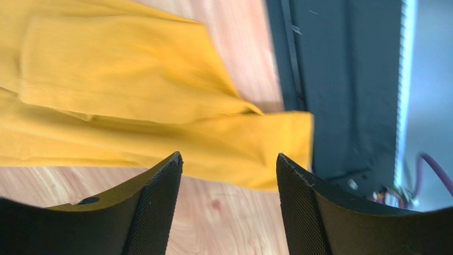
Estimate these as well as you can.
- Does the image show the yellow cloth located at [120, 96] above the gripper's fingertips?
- Yes.
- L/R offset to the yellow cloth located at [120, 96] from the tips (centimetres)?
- My estimate is 11.2 centimetres to the left.
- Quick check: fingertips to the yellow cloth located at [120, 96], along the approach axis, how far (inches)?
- 3.7 inches in the pointing direction.
